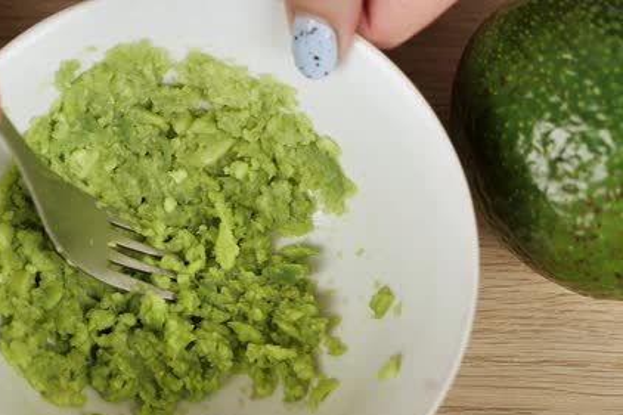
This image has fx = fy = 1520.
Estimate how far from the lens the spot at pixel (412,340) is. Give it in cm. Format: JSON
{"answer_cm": 39.2}
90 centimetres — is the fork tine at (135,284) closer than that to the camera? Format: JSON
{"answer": true}
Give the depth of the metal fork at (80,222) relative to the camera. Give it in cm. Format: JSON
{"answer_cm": 40.3}
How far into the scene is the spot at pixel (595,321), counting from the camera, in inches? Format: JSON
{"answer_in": 17.0}
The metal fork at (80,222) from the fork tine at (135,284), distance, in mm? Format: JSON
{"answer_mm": 24}
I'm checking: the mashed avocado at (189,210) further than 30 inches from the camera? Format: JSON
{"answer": false}
